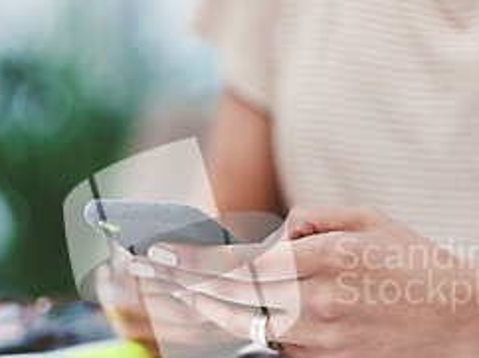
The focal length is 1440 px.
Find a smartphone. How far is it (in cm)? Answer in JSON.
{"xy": [155, 224], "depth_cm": 66.6}
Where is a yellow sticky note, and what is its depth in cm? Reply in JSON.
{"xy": [117, 355], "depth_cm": 78.3}
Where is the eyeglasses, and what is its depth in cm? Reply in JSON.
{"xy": [24, 323], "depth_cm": 90.1}
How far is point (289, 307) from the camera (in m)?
0.712
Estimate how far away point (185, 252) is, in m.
0.691
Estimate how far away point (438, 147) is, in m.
0.961
